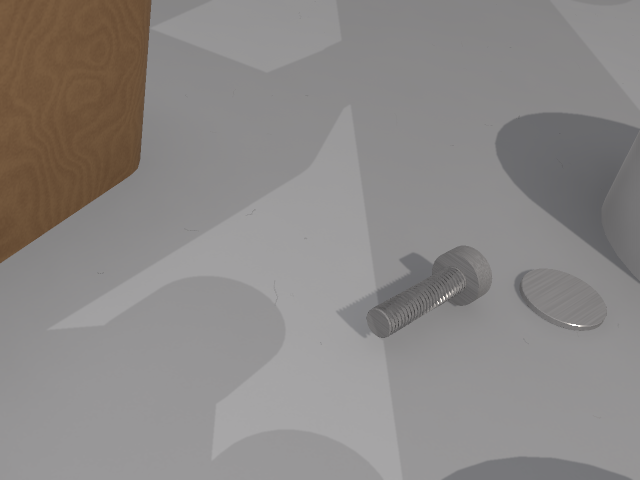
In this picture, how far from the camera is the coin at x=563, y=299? 0.215 metres
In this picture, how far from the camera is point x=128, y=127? 0.213 metres
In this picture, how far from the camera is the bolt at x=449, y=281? 0.196 metres
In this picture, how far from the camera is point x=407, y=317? 0.183 metres
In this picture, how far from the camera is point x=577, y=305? 0.214 metres
